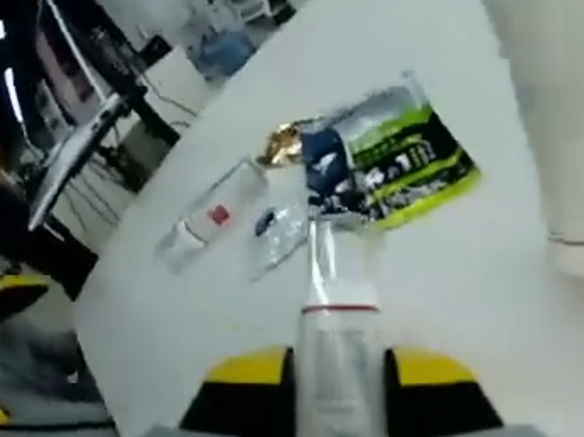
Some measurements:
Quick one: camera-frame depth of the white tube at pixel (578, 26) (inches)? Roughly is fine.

2 in

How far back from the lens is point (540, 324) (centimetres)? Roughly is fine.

12 cm

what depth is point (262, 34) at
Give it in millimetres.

3260 mm

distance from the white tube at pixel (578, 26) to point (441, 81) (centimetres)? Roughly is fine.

23 cm

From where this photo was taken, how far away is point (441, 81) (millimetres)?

257 mm

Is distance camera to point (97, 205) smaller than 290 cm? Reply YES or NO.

YES

